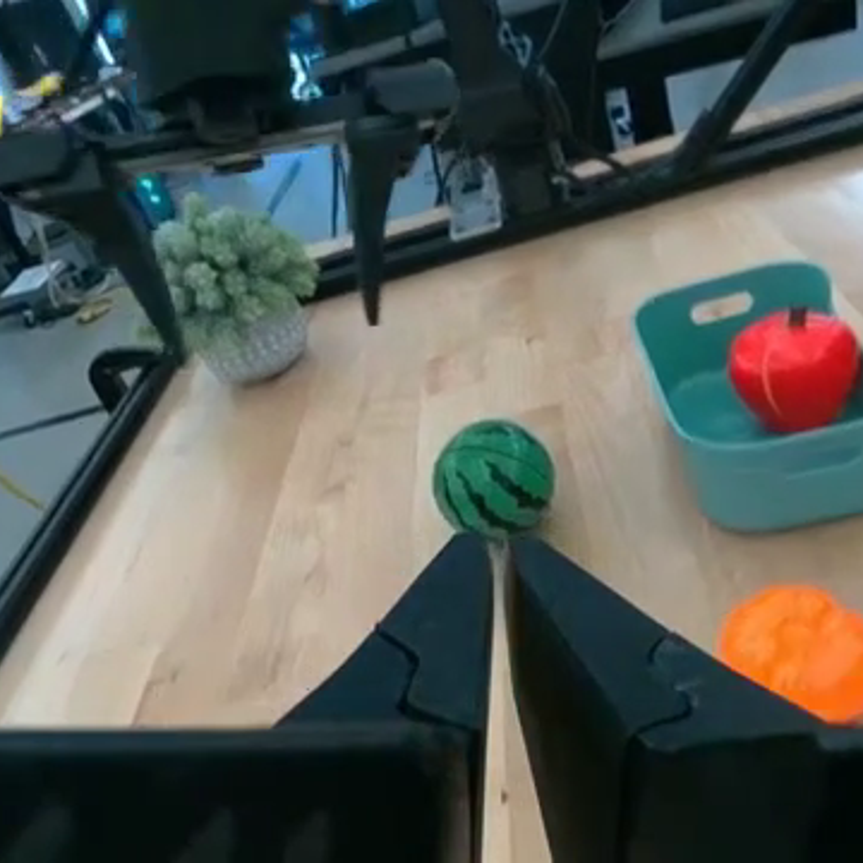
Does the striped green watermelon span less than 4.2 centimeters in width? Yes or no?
no
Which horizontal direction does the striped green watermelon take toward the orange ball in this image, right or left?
right
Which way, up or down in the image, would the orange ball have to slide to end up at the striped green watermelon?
up
